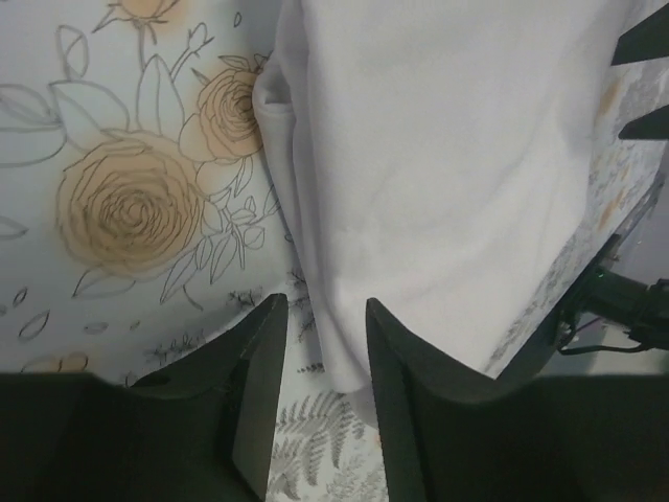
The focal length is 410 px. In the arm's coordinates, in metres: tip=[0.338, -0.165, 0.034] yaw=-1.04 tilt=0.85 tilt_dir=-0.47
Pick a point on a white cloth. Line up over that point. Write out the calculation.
White cloth: at (425, 126)
Where the gripper would land: (286, 283)
Offset right in the image: about 0.048 m
Offset up in the image: about 0.058 m
Image right, in the arm's axes = (cos(yaw), sin(yaw)) = (cos(-1.04), sin(-1.04)) = (0.506, -0.862)
Image up, in the arm's axes = (-sin(yaw), cos(yaw)) = (0.862, 0.506)
Move = offset right * image right + offset up * image up = 0.048 * (0.506, -0.862) + 0.058 * (0.862, 0.506) = (0.074, -0.012) m
Goal = tip + move = (0.338, -0.165) + (0.074, -0.012) = (0.412, -0.177) m
Length of the move = sqrt(0.074^2 + (-0.012)^2) = 0.075 m
Lined up before the move (within 0.02 m)? 0.075 >= 0.02, so no
